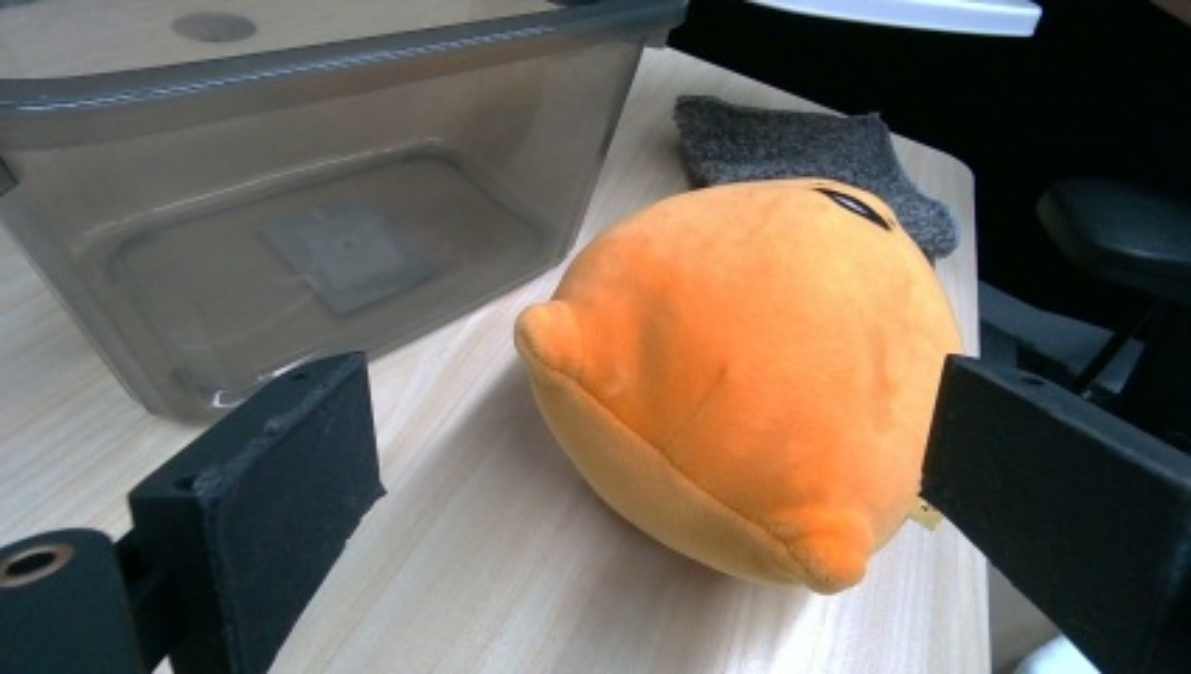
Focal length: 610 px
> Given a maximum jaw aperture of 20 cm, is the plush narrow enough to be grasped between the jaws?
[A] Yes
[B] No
[A]
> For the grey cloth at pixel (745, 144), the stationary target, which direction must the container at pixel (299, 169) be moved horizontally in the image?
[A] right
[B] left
[A]
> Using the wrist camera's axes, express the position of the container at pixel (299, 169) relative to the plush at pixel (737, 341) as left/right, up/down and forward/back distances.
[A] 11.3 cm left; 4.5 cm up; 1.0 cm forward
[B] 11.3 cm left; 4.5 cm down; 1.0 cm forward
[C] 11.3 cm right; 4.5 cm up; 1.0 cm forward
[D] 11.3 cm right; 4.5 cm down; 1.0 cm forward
[A]
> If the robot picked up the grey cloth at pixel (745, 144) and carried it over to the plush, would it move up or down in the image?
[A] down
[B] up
[A]
